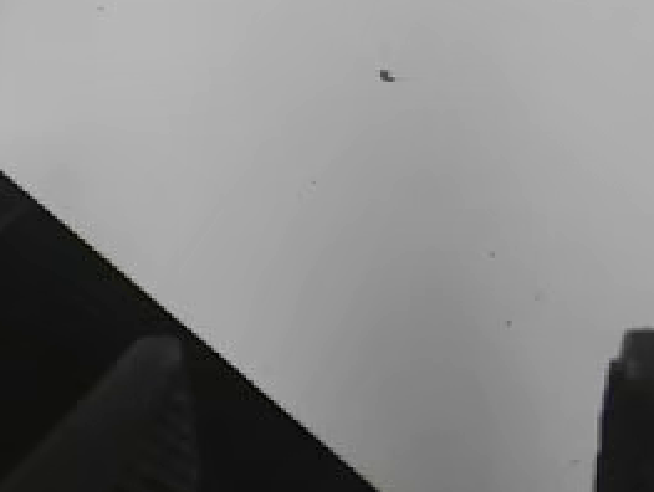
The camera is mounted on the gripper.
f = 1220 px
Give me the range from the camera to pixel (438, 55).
I'd estimate 13.0 inches.
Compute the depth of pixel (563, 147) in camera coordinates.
12.9 inches or so.
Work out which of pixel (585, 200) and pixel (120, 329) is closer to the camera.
Pixel (585, 200) is nearer.
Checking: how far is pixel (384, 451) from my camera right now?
13.4 inches.
